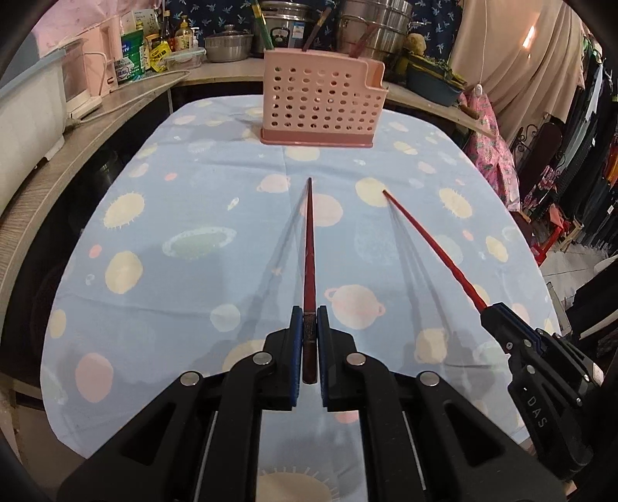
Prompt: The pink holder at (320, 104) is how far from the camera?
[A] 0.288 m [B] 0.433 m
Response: A

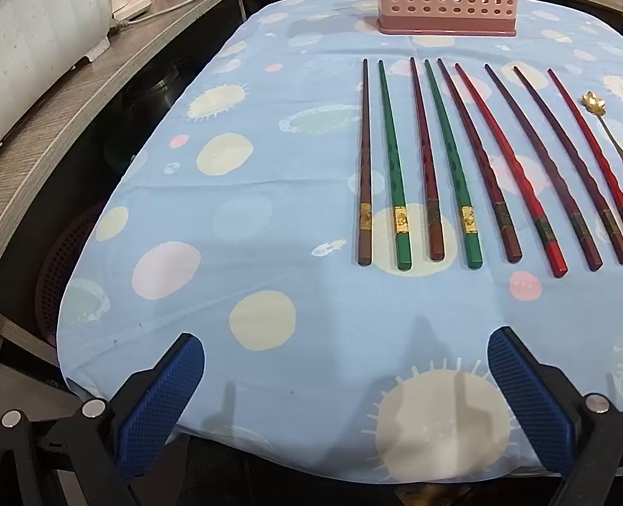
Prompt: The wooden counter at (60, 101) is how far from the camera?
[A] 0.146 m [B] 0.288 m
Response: B

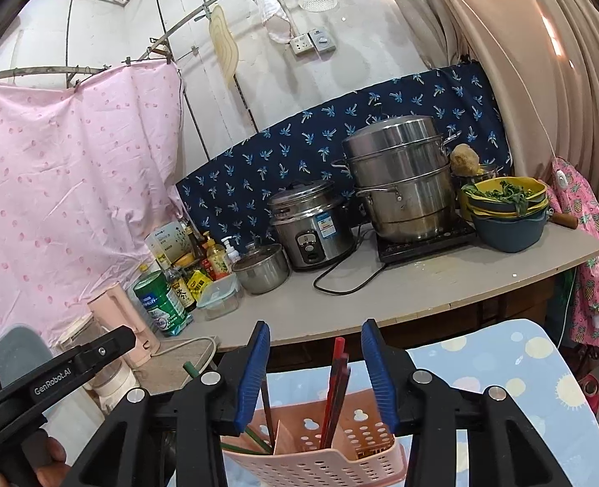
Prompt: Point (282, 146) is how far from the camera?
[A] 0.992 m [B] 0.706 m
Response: A

